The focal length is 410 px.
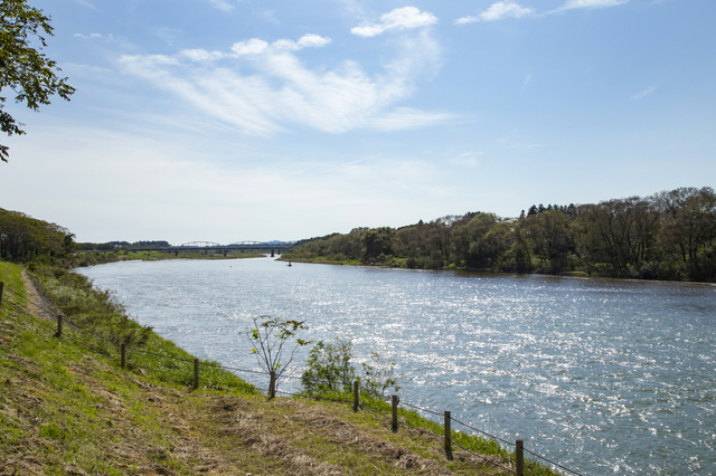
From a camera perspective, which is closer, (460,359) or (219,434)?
(219,434)

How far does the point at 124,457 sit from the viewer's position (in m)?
9.56

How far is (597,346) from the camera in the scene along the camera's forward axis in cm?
3428

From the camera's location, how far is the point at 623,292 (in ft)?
227

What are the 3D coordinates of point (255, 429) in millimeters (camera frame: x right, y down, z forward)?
(-3323, 6228, 13359)

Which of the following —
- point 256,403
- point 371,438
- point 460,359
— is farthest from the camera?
point 460,359

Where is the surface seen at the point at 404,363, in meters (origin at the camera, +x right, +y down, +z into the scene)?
(3.33, 9.03, 29.53)

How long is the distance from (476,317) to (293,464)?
41339 millimetres

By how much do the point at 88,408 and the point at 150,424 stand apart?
172cm

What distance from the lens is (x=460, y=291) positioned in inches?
3083

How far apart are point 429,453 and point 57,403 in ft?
34.7

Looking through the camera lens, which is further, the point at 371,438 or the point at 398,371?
the point at 398,371

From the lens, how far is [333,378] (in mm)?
22156

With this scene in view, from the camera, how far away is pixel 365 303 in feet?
206

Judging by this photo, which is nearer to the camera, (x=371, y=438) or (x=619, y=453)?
(x=371, y=438)

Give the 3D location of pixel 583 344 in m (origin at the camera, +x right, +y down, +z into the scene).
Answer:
(19.26, 9.13, 35.16)

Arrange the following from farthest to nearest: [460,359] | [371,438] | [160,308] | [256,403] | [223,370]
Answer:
[160,308] > [460,359] > [223,370] > [256,403] > [371,438]

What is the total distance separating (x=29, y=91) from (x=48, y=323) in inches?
547

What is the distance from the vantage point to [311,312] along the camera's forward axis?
52438 millimetres

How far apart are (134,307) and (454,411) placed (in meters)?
47.0

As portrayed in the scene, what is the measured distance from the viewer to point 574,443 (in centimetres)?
1770

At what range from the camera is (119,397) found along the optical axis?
1400 cm

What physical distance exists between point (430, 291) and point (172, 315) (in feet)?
154
